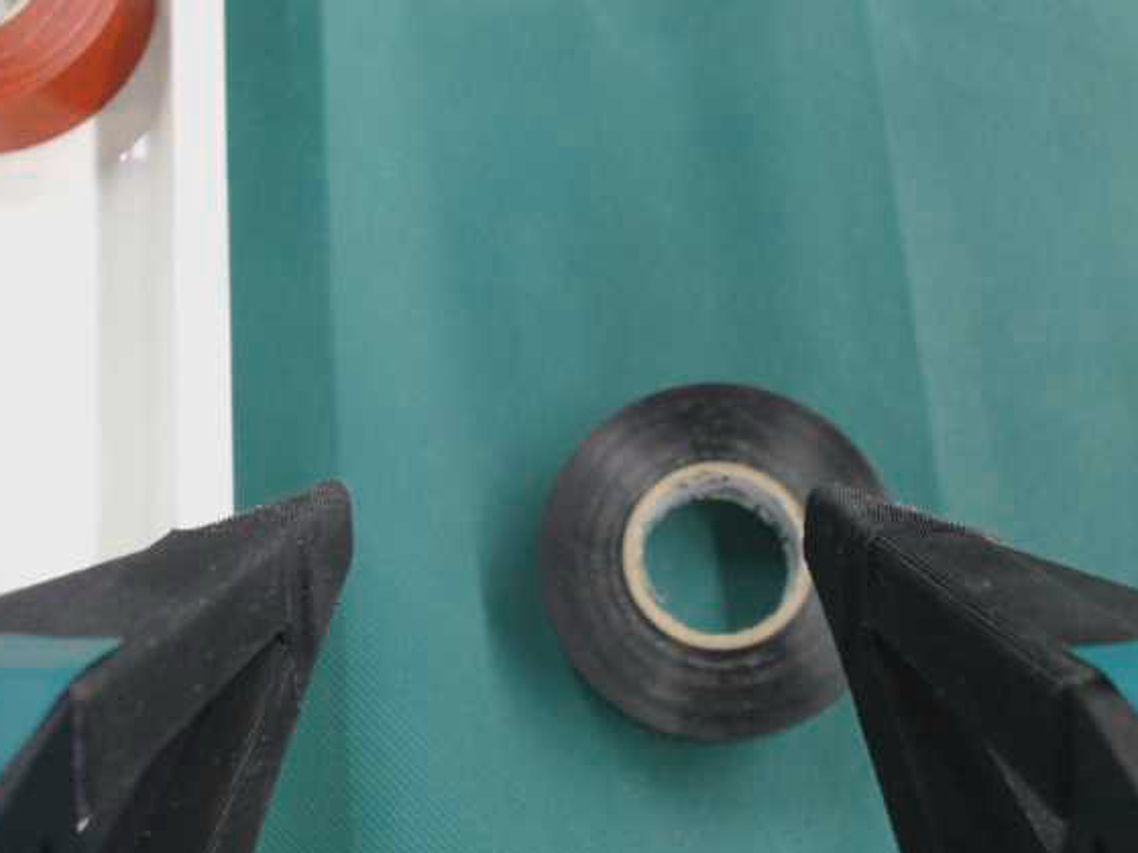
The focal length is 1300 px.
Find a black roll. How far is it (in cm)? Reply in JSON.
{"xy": [735, 442], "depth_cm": 25.9}
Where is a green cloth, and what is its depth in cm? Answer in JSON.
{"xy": [532, 206], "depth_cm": 29.6}
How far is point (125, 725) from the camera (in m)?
0.10
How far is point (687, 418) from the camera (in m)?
0.26
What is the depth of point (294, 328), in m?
0.29
